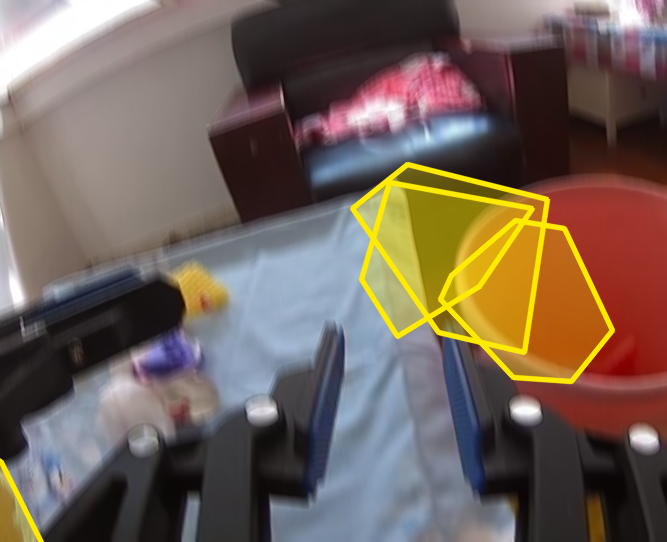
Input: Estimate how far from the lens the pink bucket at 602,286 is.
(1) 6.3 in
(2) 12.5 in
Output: 2
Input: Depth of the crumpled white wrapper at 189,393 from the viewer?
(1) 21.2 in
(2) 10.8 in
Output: 2
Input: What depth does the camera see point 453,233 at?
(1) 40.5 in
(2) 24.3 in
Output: 1
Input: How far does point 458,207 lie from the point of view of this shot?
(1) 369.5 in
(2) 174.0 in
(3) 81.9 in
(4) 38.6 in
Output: 4
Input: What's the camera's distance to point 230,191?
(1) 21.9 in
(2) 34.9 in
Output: 2
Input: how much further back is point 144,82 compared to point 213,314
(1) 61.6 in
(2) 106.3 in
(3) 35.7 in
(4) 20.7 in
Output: 3
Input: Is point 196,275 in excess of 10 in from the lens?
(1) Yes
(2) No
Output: 1
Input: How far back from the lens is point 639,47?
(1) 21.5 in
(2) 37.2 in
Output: 2
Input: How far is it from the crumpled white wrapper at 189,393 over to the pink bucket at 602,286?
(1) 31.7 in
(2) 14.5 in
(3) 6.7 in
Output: 2
